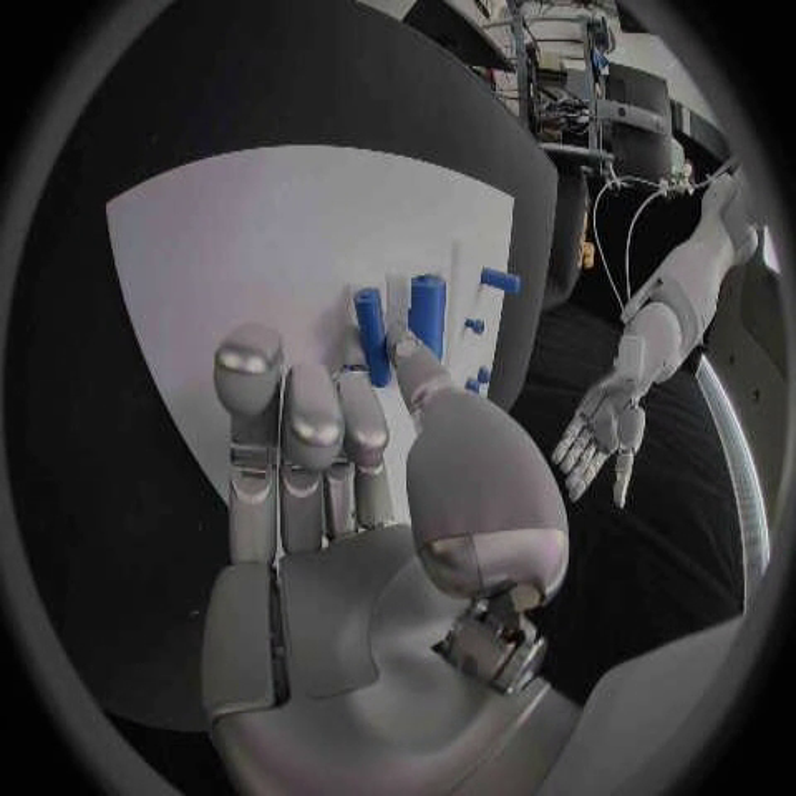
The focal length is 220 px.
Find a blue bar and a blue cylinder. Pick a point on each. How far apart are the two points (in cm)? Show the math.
Blue bar: at (509, 282), depth ≈ 19.9 cm
Blue cylinder: at (427, 310), depth ≈ 14.6 cm
Gap across the image ≈ 10.8 cm
Depth gap = 19.9 − 14.6 = 5.3 cm
Distance = √(gap across the image² + depth gap²) = √(10.8² + 5.3²) = 12.0 cm
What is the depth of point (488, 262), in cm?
23.6
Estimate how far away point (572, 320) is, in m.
1.879
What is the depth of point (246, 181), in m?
0.073
